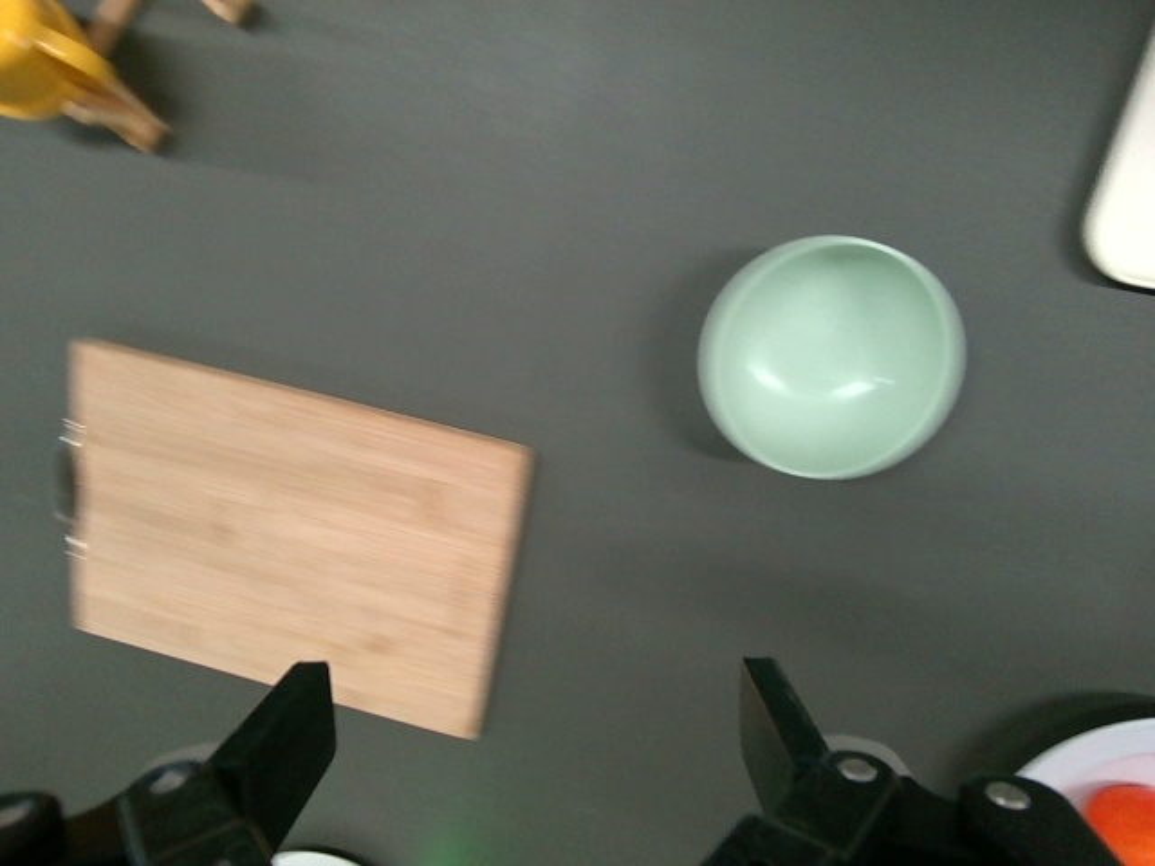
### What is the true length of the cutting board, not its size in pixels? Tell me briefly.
Around 13.7 in long.

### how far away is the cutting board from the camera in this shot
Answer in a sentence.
It's roughly 19.8 in from the lens.

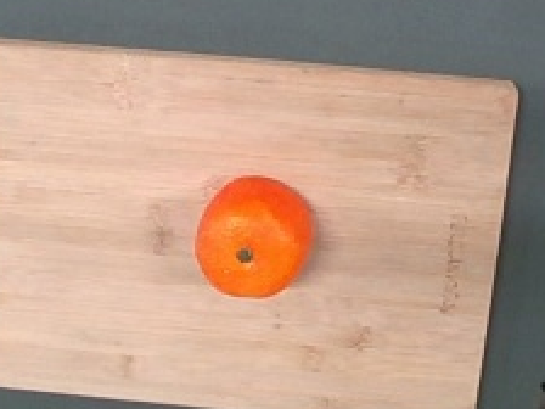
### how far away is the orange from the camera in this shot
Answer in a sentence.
It's roughly 21.0 in from the lens.

